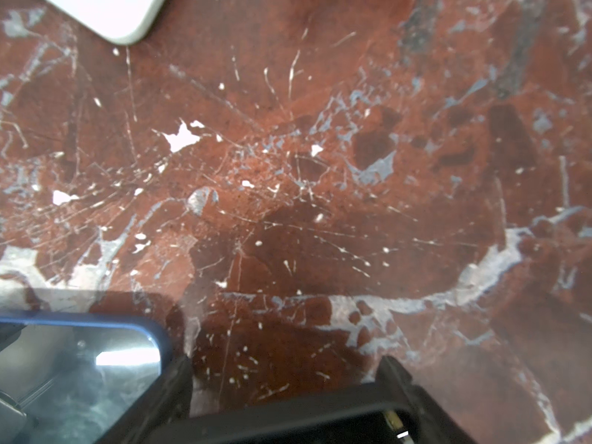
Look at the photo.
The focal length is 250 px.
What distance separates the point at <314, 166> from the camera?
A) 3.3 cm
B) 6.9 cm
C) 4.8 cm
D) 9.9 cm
D

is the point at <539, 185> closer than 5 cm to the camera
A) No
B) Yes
A

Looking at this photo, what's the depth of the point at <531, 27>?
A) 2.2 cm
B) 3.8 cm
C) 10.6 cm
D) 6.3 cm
C

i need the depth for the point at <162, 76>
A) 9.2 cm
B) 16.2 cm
A

